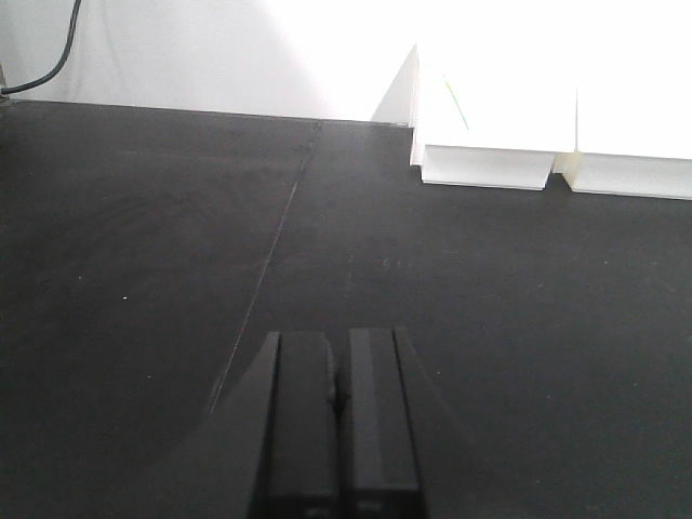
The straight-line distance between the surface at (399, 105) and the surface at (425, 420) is seventy-one centimetres.
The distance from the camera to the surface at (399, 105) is seventy-five centimetres.
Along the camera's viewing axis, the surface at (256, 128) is seventy-two centimetres out.
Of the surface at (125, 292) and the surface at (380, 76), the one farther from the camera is the surface at (380, 76).
